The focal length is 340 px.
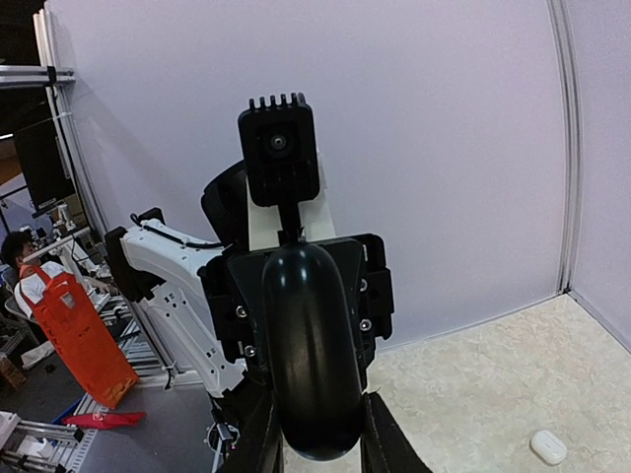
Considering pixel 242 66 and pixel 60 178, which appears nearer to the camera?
pixel 242 66

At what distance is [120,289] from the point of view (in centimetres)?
43.0

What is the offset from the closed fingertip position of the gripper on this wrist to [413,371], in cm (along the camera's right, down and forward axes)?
(19.0, 21.8, 51.8)

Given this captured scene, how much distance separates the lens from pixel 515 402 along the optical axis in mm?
468

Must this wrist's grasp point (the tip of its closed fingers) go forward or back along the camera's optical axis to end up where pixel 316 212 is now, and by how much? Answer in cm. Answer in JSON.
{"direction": "forward", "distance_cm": 10.2}

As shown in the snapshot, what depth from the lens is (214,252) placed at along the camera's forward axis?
0.348 metres

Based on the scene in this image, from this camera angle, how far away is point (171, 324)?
455 mm

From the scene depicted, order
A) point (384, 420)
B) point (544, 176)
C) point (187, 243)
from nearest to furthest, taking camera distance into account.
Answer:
1. point (384, 420)
2. point (187, 243)
3. point (544, 176)

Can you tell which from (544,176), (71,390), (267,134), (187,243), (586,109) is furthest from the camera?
(71,390)

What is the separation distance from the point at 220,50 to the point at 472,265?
2.154ft

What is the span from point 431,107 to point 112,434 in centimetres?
95.4

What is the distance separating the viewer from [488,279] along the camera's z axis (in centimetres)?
69.2

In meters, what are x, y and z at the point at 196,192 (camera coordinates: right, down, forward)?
(-0.224, -0.080, 0.599)

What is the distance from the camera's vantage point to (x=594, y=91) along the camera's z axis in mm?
465

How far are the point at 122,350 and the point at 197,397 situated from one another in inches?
15.96

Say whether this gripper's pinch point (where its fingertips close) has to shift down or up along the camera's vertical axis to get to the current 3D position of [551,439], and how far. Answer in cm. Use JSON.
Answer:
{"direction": "down", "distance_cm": 25.8}

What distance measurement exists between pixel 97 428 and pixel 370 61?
0.969 meters

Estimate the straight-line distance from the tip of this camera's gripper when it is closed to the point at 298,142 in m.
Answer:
0.118

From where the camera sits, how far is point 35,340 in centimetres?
231.5

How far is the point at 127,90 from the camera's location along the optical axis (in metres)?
0.519

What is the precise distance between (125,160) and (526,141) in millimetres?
803

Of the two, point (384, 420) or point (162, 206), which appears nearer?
point (384, 420)

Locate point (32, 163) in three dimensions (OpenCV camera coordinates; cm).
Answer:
(-70.1, -17.8, 60.8)

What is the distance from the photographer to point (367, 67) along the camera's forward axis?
0.524m

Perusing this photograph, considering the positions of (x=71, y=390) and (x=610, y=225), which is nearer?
(x=610, y=225)

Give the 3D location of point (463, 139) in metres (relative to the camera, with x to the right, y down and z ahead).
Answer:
(0.277, -0.181, 0.577)

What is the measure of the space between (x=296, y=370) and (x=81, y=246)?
3.434ft
